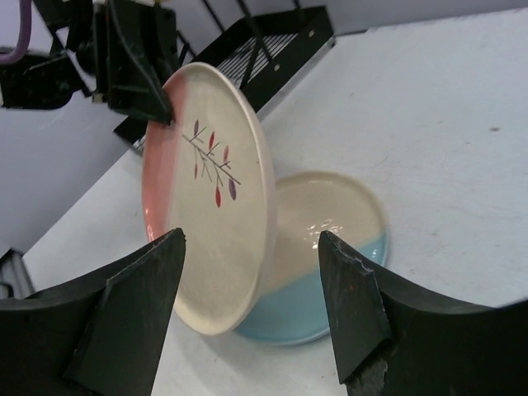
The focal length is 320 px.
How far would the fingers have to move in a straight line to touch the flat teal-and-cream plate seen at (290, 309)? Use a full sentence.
From the fingertips, the distance to the flat teal-and-cream plate seen at (290, 309) comes to 17.9 centimeters.

